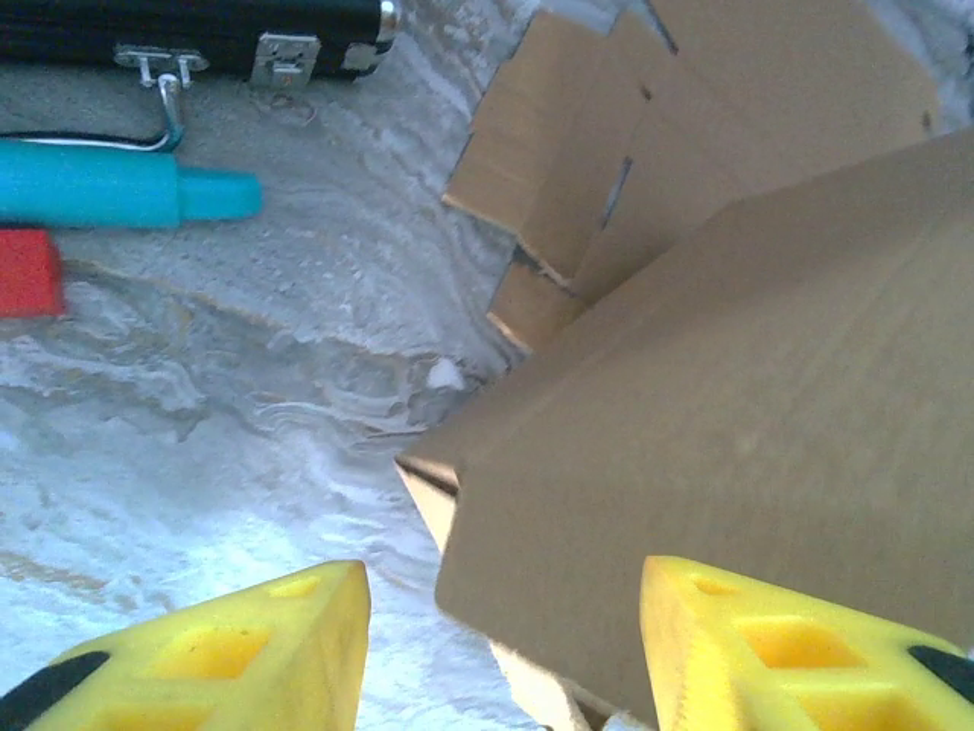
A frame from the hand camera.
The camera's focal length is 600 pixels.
Would a gripper nudging the teal handle straight to the image's closest side edge push it left or right? Answer: left
To measure how far the small red block near (32,293) is from the gripper, holding the tape's zero end at the small red block near (32,293), which way would the tape run as seen from the camera, right or left? Answer: right
